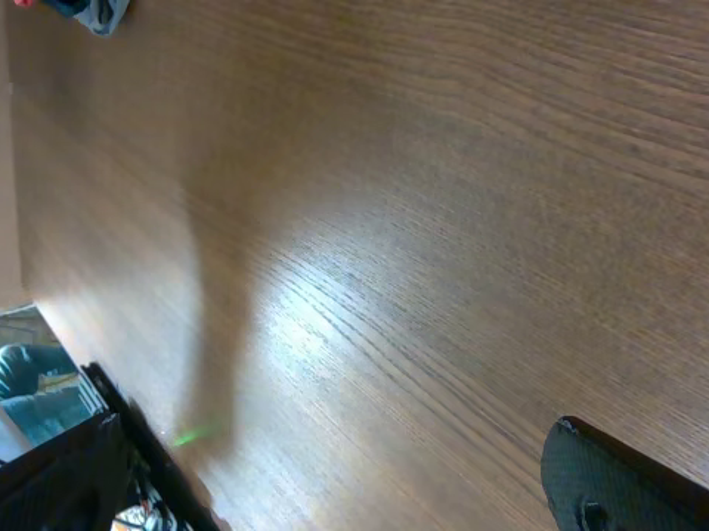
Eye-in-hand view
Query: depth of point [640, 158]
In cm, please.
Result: Looks like 20.4 centimetres.
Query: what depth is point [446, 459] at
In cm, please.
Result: Its depth is about 29.5 centimetres.
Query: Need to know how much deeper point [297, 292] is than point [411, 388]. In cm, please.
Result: Around 5.8 centimetres, I think.
